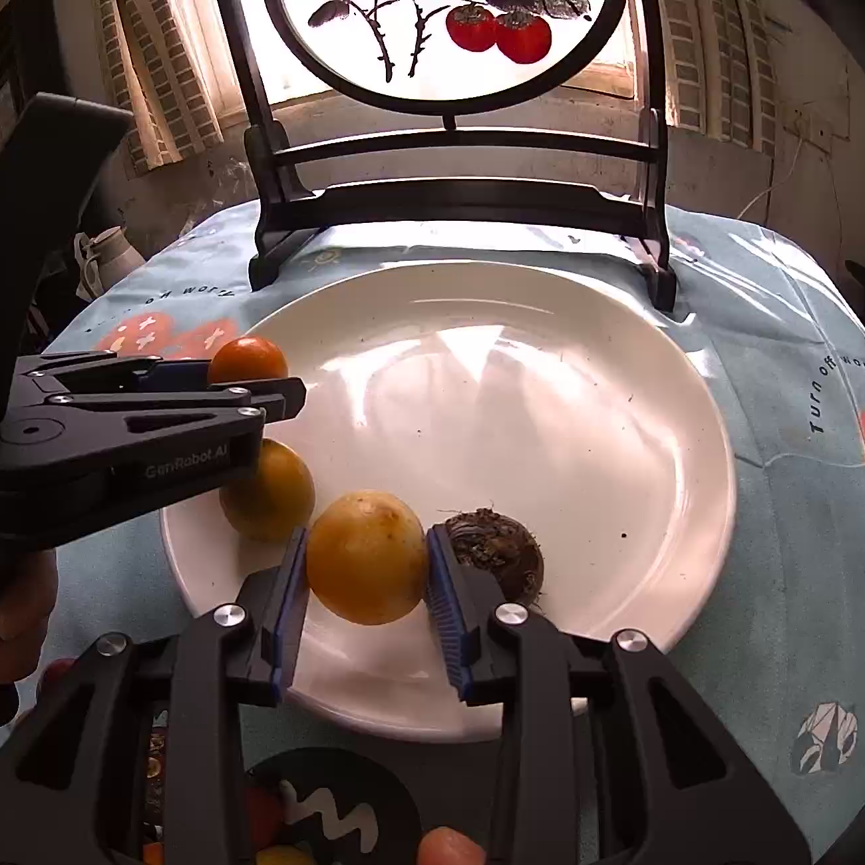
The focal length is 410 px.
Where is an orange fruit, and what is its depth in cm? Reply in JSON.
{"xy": [247, 359], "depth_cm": 16.8}
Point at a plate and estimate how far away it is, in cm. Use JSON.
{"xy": [544, 433], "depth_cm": 18.0}
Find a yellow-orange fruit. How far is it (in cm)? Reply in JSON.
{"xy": [366, 555], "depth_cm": 10.0}
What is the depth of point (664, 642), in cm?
8.4
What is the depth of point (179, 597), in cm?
15.9
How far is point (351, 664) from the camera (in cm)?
12.3
